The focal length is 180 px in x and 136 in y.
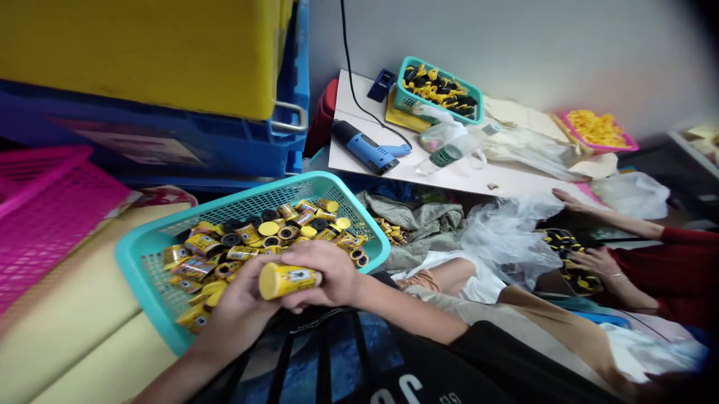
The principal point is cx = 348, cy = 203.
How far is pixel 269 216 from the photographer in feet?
1.132

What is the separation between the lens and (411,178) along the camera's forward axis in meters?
0.569

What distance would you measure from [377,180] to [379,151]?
24.3 cm

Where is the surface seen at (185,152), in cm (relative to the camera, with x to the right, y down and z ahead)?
(-26.1, -10.9, 28.2)

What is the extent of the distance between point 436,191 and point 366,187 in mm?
459

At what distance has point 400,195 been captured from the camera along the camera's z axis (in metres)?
0.699

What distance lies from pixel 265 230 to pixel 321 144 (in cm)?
60.3

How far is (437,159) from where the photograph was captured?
502mm

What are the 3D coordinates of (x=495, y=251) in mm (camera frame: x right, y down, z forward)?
(513, 220, 618)

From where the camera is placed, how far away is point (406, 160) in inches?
22.99

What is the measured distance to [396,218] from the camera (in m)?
0.666

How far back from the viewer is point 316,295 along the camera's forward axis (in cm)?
16.3

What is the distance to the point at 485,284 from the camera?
637 millimetres

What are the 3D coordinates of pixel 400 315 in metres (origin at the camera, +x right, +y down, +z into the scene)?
(0.068, 0.194, 0.232)

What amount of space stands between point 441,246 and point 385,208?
11.51 inches

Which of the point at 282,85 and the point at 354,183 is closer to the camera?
the point at 282,85

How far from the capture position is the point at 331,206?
0.378 m

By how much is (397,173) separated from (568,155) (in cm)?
86.1

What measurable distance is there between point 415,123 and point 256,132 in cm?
63.3
